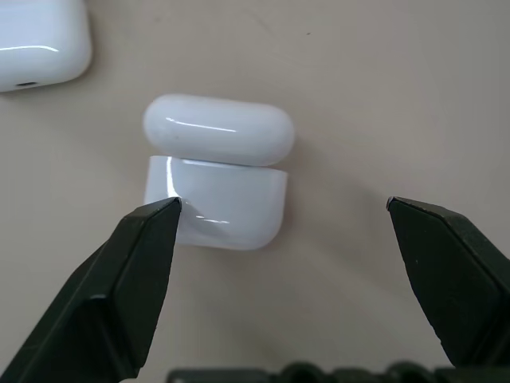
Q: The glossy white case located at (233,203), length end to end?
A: 0.048 m.
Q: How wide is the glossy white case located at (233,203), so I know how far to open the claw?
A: 0.028 m.
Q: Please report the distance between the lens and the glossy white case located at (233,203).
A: 0.106 m.
